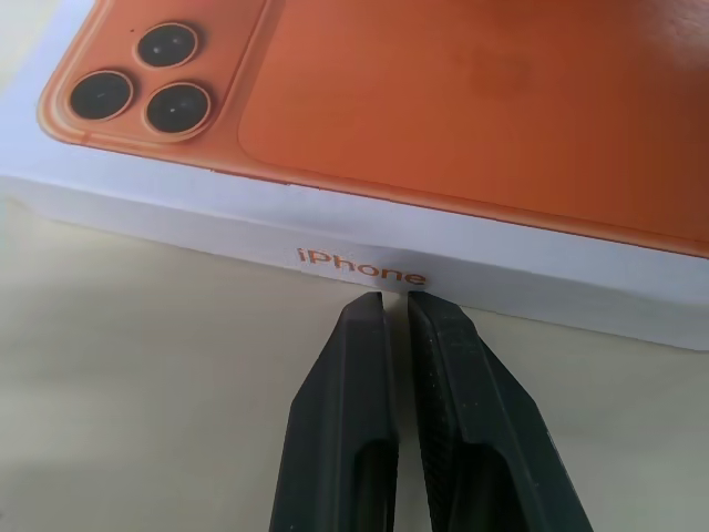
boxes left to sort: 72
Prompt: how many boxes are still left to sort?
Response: there are 72 boxes left to sort.

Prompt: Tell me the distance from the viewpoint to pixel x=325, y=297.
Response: Along the camera's viewing axis, pixel x=325, y=297 is 0.102 m out.

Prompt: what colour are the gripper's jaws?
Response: black

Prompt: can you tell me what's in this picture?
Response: a black gripper is pointing at the side of a white iphone box with an orange phone pictured on top, resting on a pale surface.

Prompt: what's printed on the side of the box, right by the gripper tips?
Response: the word iphone

